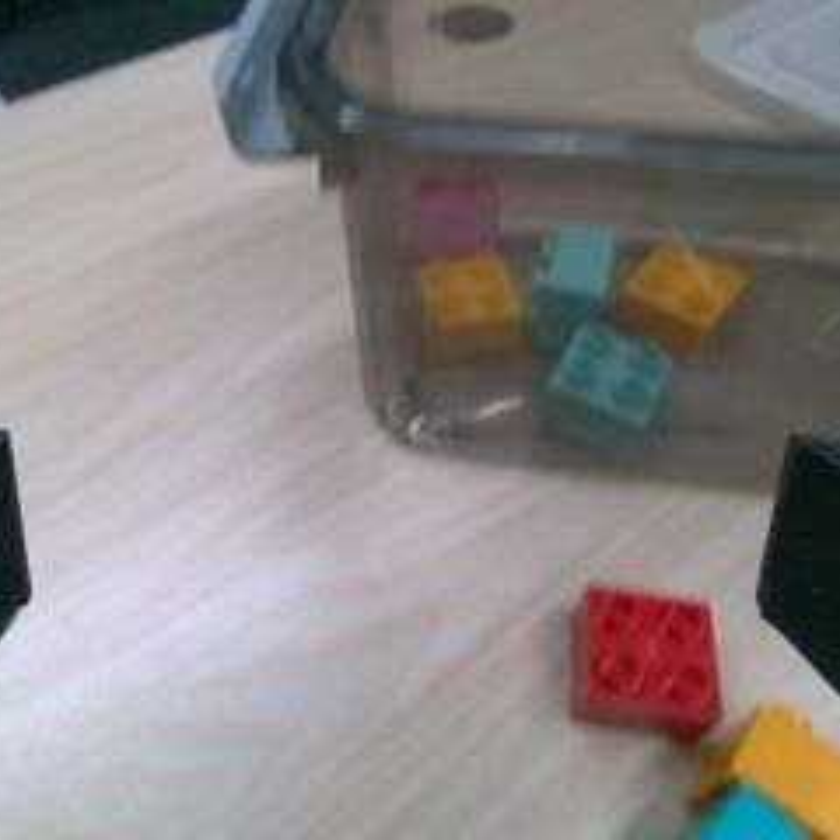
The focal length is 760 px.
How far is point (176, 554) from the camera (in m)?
0.237
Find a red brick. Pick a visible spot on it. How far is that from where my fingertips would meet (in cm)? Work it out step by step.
Where the fingertips would meet: pixel (386, 470), depth ≈ 11.4 cm
Red brick: pixel (645, 659), depth ≈ 18.9 cm
Forward = object depth - fingertip depth = 18.9 - 11.4 = 7.5 cm
Right of the fingertips ≈ 7.1 cm
Down from the fingertips ≈ 5.2 cm
Straight-line distance = sqrt(forward^2 + right^2 + down^2) = sqrt(7.5^2 + 7.1^2 + 5.2^2) = 11.6 cm
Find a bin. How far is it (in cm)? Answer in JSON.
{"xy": [803, 159], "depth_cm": 13.4}
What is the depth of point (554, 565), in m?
0.229
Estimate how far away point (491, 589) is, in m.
0.225
